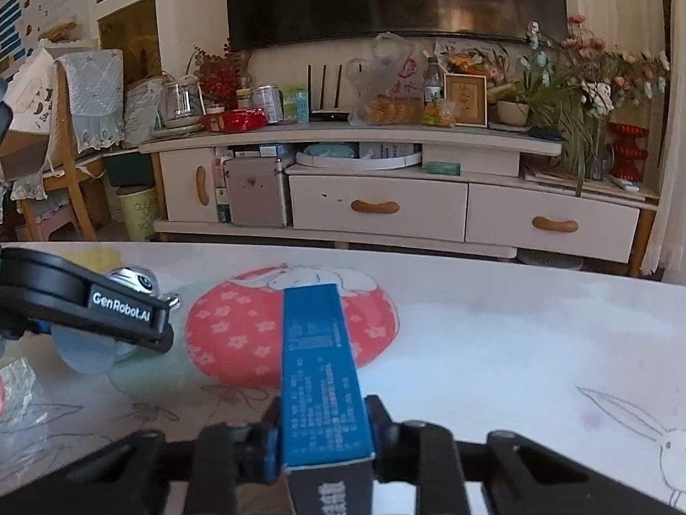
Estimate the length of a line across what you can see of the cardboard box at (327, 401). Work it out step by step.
Actual span ≈ 2.2 cm
Endpoints: (280, 404), (363, 400)
Span in pixels = √((363 - 280)² + (404 - 400)²) = 83 px
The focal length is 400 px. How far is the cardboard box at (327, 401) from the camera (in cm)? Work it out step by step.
Distance = focal length · actual span / span in pixels = 400 · 2.2 / 83 = 10.6 cm
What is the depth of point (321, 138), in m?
1.138
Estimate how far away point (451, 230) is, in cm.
113.0
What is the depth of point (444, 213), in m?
1.114
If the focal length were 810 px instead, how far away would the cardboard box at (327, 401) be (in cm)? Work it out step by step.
Distance = focal length · actual span / span in pixels = 810 · 2.2 / 83 = 21.5 cm
